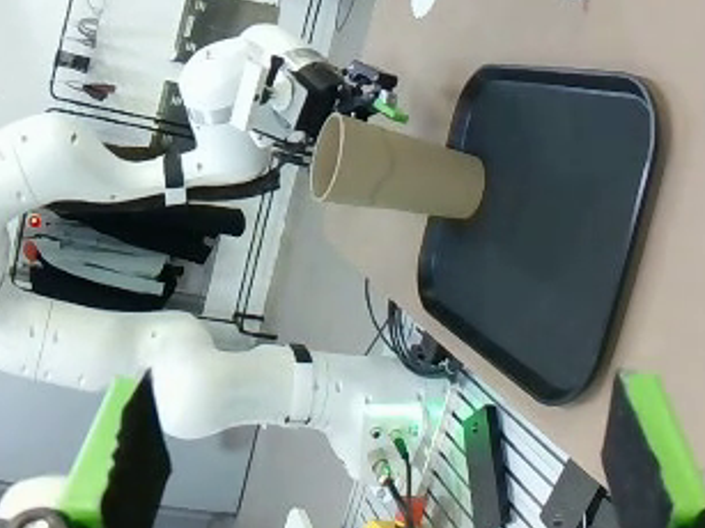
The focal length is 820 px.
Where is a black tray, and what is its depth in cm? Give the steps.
Pixel: (527, 278)
Opposite edges: (501, 368), (573, 71)
Span in the image = √((573 - 501)² + (368 - 71)²) = 306 px
Physical span ≈ 26.5 cm
Depth = focal length × physical span / span in the image = 820 × 26.5 / 306 = 71.0 cm
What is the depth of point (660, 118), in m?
0.57
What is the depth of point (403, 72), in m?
1.09
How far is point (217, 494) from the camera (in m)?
4.56
